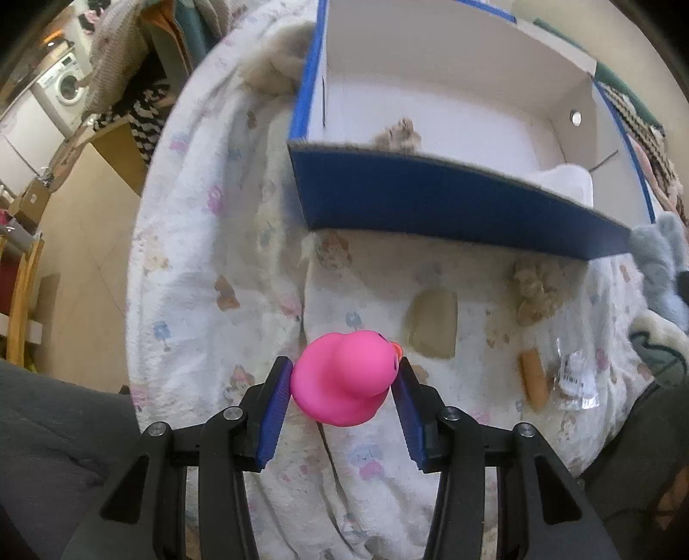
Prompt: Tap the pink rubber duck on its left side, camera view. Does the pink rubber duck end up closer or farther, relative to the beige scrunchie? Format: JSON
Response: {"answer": "closer"}

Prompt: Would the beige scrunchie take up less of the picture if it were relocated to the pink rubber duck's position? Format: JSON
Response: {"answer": "no"}

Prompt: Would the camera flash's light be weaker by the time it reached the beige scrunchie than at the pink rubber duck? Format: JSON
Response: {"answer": "yes"}

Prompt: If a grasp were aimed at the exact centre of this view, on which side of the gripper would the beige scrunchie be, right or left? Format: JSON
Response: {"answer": "right"}

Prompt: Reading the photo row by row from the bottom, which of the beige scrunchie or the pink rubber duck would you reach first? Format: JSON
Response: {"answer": "the pink rubber duck"}

